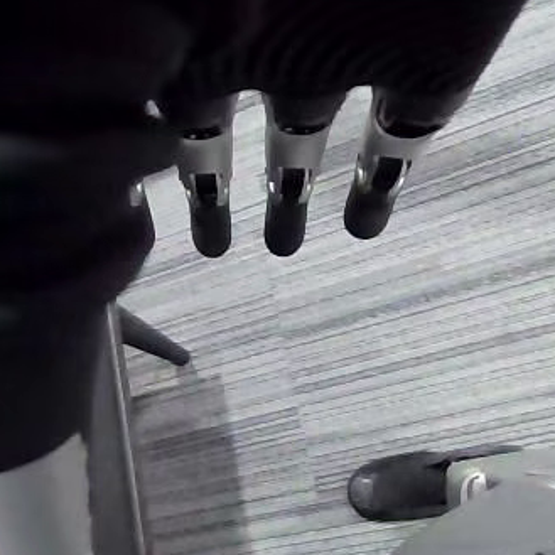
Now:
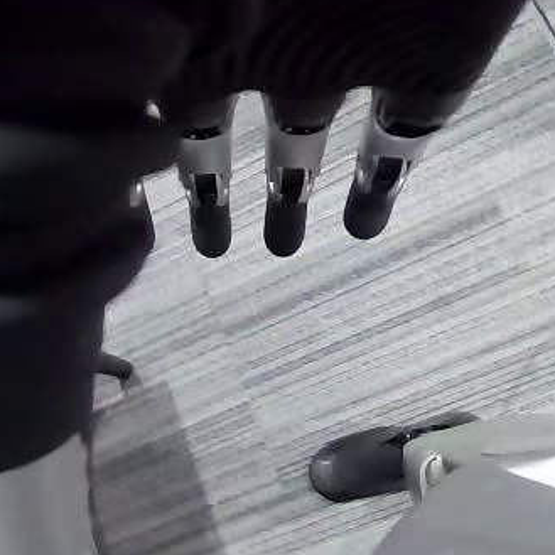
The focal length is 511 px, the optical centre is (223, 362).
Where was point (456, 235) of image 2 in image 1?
[534, 273]
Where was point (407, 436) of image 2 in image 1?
[452, 460]
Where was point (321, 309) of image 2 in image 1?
[383, 327]
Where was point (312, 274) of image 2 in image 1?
[379, 292]
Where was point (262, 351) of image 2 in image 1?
[318, 360]
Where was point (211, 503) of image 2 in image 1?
[246, 499]
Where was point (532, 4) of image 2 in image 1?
out of view
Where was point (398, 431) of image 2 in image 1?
[444, 456]
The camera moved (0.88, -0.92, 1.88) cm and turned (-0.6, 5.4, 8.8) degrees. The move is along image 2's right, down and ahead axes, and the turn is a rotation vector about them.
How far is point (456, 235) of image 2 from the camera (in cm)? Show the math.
Same point in image 1: (534, 273)
Lens distortion: small
With the camera's turn undone = (534, 273) rotated by (0.6, -5.4, -8.8) degrees = (456, 231)
Shift in y = 231 - 235 = -4 px, too small to triangulate
Estimated depth: about 60.5 cm
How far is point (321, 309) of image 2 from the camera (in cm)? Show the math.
Same point in image 1: (383, 327)
Lens distortion: small
With the camera's turn undone = (383, 327) rotated by (0.6, -5.4, -8.8) degrees = (324, 303)
Shift in y = 303 - 309 = -6 px, too small to triangulate
Estimated depth: about 63.9 cm
